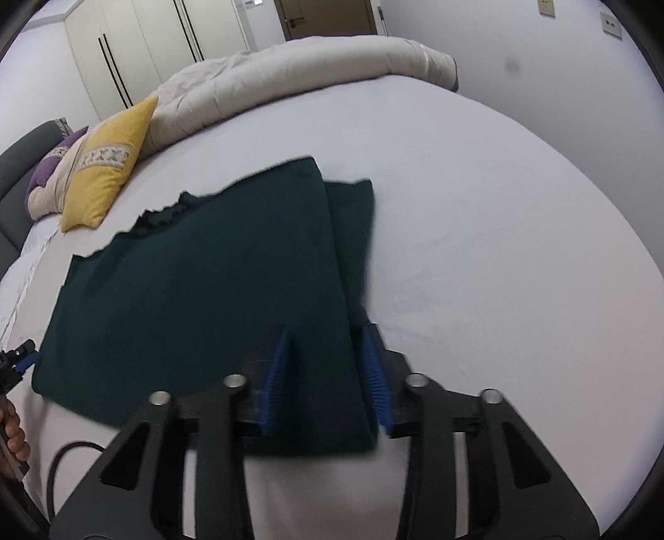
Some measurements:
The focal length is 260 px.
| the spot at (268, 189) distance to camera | 25.4 cm. |
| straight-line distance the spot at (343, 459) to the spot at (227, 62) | 119.9 cm. |
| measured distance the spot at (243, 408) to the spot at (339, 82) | 75.1 cm. |
